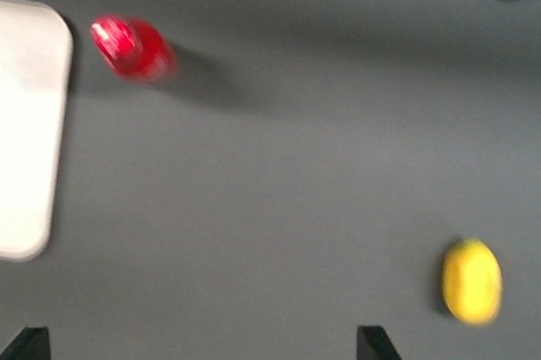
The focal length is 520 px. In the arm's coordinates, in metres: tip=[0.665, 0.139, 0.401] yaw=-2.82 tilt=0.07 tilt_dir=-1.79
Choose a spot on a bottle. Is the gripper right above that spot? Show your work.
Bottle: pixel (130, 46)
Going straight down, the gripper lands at: (210, 181)
Offset right in the picture: about -0.055 m
Offset up in the picture: about 0.120 m
Picture right, in the arm's axes = (cos(yaw), sin(yaw)) = (cos(-2.82), sin(-2.82)) = (-0.949, -0.316)
Picture up, in the arm's axes = (-sin(yaw), cos(yaw)) = (0.316, -0.949)
Move = offset right * picture right + offset up * picture up = -0.055 * (-0.949, -0.316) + 0.120 * (0.316, -0.949) = (0.090, -0.097) m
Target = tip + move = (0.665, 0.139) + (0.090, -0.097) = (0.755, 0.042) m
Length of the move = sqrt(0.090^2 + (-0.097)^2) = 0.132 m
Lined up (within 0.02 m)? 0.132 >= 0.02, so no
